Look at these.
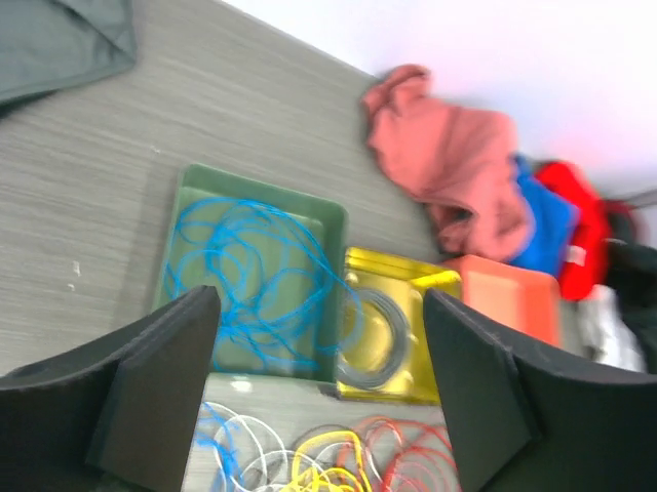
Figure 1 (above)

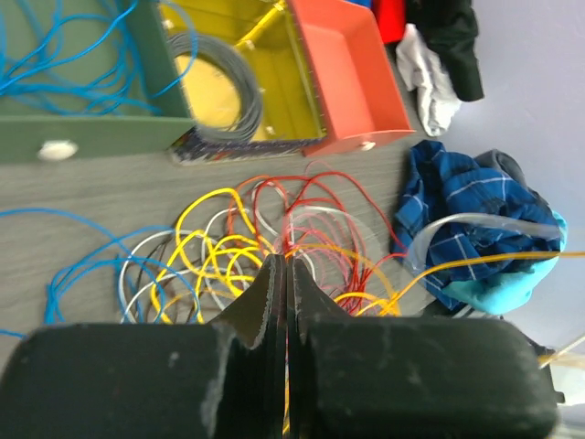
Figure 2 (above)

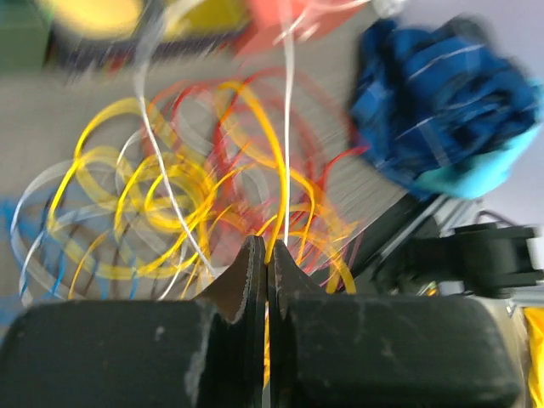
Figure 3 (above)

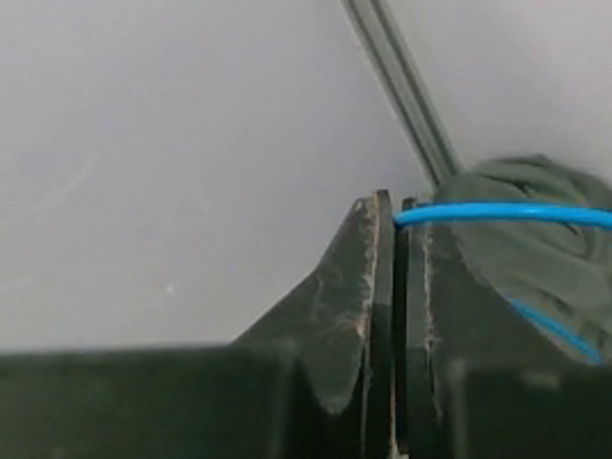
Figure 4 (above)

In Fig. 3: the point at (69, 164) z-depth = 24.3 cm.
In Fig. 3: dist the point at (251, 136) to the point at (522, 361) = 73.2 cm.
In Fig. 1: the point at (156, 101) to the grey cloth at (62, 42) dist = 9.5 cm.
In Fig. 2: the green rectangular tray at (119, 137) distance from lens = 25.9 cm.
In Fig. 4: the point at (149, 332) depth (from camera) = 78.3 cm.
